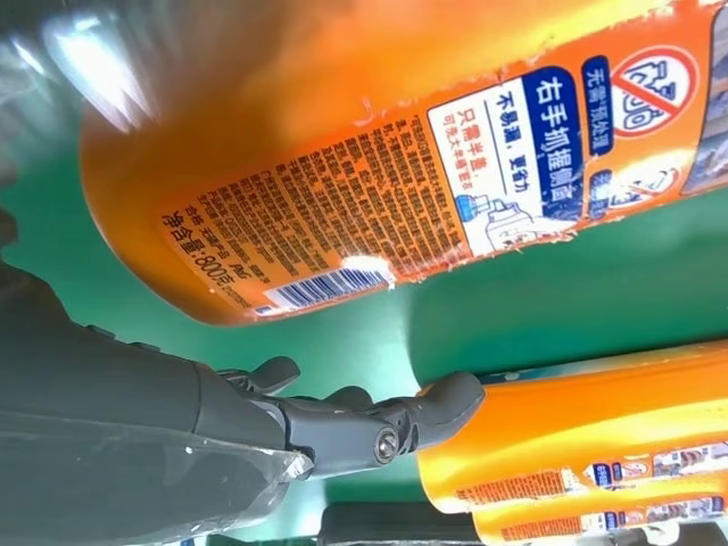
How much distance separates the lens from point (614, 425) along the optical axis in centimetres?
27.6

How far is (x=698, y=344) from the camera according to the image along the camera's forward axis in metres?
0.289

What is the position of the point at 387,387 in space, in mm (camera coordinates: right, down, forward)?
(16, 81, 346)

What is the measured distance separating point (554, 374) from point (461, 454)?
0.076m

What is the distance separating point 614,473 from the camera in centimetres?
28.1

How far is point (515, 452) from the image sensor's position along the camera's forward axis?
0.954 feet

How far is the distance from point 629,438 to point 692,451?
0.105 feet

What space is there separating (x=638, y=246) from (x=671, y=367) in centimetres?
9.7

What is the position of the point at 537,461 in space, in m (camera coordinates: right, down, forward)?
(0.102, 0.111, 0.288)

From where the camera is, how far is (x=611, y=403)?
28.1 centimetres

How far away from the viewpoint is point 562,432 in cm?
28.3

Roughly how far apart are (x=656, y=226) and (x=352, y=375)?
0.200m

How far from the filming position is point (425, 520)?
596mm

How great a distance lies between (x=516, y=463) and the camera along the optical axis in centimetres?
29.2

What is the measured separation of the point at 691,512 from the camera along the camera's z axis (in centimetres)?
36.7

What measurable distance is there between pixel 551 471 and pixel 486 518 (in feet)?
0.455

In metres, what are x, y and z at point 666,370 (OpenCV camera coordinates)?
(0.171, 0.055, 0.279)
